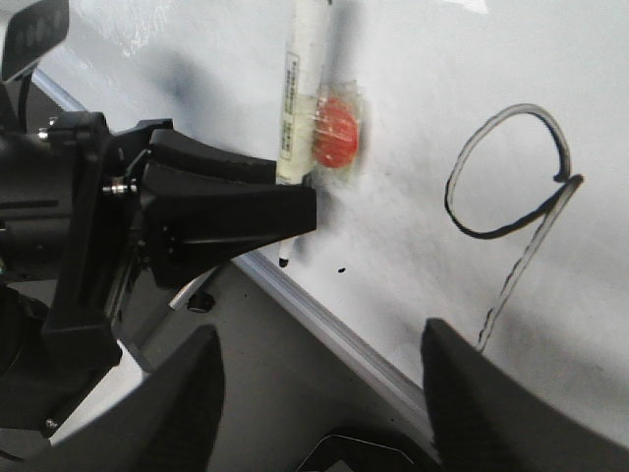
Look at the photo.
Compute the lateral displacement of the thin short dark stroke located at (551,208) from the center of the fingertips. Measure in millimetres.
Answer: That's 79 mm right.
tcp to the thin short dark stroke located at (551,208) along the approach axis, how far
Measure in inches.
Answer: The thin short dark stroke located at (551,208): 2.2 in.
